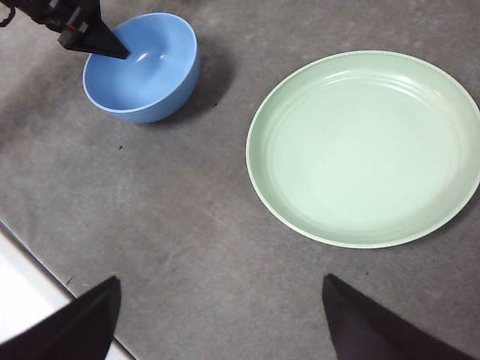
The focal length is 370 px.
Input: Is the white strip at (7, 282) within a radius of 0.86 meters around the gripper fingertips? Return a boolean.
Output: true
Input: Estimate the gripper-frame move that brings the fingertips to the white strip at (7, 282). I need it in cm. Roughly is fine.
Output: 23 centimeters to the left / 16 centimeters down / 24 centimeters forward
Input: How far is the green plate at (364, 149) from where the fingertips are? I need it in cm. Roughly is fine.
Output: ~28 centimeters
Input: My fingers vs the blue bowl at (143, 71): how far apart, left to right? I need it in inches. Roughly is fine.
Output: 4 inches to the left
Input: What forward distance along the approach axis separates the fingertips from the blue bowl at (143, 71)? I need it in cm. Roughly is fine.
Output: ~39 centimeters
